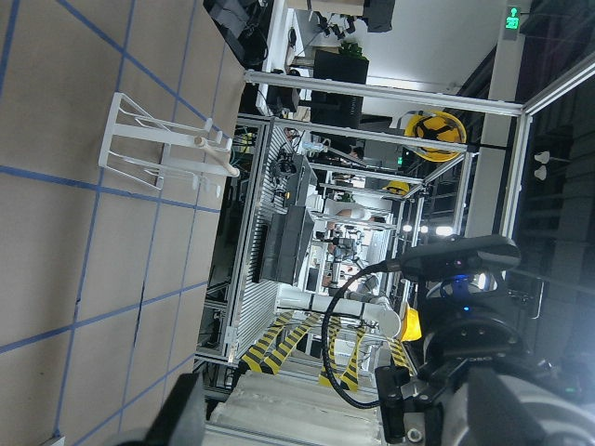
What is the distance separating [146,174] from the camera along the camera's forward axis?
2.932 feet

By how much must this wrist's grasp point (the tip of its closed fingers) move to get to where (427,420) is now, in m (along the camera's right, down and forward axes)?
(0.056, 0.048, 0.071)

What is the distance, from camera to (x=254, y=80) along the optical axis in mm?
1414

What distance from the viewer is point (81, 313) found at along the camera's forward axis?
0.75 meters

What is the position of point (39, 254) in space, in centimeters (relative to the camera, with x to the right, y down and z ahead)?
(-37.6, 4.2, 62.0)

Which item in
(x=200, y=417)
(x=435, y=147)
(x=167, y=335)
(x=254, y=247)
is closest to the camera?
(x=200, y=417)

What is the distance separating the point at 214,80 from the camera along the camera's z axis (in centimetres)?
118.8

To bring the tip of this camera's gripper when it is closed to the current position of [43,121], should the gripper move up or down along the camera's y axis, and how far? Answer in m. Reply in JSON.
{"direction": "up", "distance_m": 0.199}

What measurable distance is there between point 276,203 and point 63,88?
169.8 centimetres

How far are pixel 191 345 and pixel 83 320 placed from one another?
0.66m

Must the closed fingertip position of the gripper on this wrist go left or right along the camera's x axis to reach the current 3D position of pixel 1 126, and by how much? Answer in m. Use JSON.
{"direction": "left", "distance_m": 0.373}

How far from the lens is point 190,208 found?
1167 millimetres

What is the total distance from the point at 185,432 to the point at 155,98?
2.826 feet

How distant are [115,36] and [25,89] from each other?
220 mm

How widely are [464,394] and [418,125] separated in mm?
1930

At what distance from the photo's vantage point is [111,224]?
0.79 meters

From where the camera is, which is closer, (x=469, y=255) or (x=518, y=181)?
(x=469, y=255)

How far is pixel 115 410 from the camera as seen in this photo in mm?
933

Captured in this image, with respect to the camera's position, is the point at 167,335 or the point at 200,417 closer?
the point at 200,417

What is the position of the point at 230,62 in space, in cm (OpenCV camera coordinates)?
(-20.8, -48.2, 128.1)

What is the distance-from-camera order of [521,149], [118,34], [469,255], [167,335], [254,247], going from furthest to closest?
[254,247], [521,149], [167,335], [118,34], [469,255]

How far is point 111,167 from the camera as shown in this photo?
2.496 ft

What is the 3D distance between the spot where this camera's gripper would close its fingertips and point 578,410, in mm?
140

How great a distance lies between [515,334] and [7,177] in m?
0.59

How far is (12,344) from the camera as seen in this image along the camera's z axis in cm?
59.6

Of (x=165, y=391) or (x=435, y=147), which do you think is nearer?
(x=165, y=391)

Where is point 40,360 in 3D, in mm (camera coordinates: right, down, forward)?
(-399, 210, 661)
